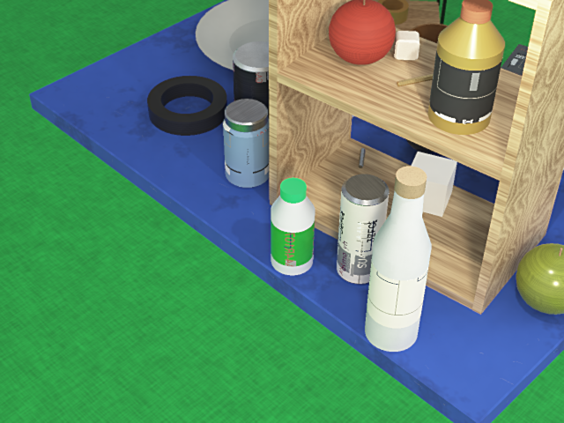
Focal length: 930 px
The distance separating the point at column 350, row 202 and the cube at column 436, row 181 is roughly 6.8 inches.
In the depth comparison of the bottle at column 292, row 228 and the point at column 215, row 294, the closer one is the bottle at column 292, row 228.
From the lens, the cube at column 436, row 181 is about 45.6 inches away.
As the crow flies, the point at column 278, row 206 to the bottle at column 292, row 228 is 1.2 inches.
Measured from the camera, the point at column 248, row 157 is 47.3 inches away.
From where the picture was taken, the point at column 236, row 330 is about 89.0 inches away.
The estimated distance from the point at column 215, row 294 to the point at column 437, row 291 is 50.8 inches.
